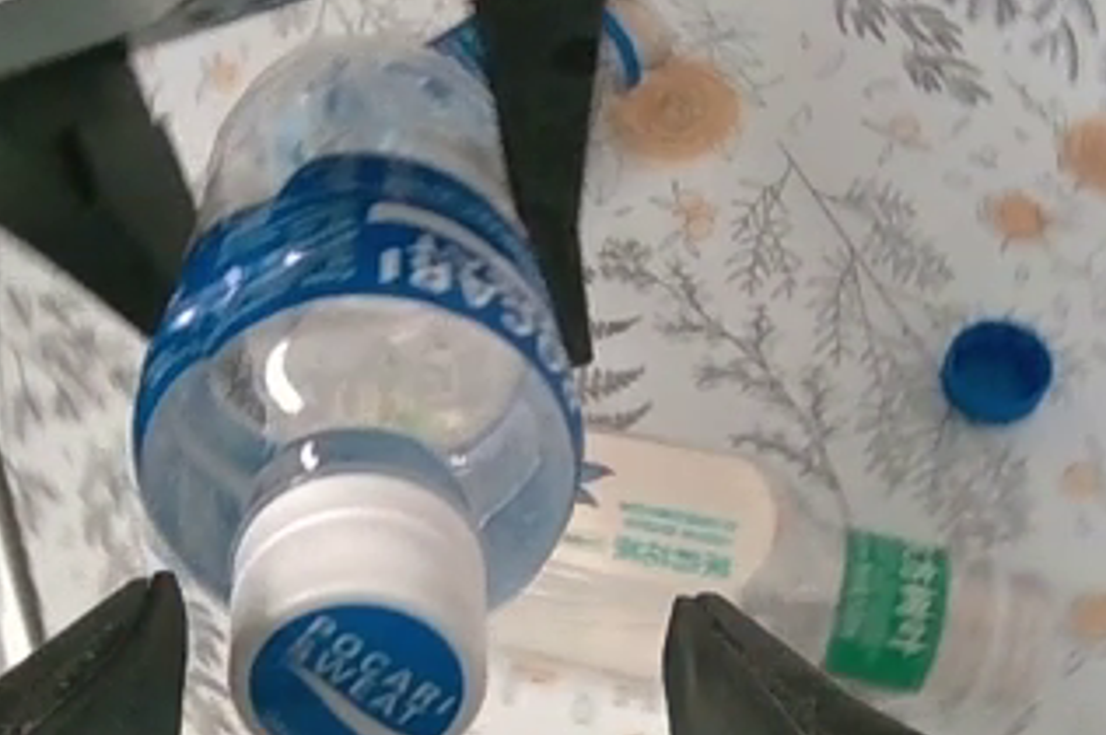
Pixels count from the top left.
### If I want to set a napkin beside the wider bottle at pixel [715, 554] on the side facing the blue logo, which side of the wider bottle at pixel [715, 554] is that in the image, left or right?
left

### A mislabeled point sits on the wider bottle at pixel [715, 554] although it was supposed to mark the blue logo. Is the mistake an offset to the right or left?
right

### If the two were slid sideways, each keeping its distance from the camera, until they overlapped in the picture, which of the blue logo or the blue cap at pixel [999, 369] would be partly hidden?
the blue cap

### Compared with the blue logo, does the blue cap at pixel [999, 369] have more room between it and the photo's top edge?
no

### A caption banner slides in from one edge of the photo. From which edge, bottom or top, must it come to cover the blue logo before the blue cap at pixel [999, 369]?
bottom

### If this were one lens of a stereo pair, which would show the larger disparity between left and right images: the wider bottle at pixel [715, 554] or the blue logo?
the blue logo

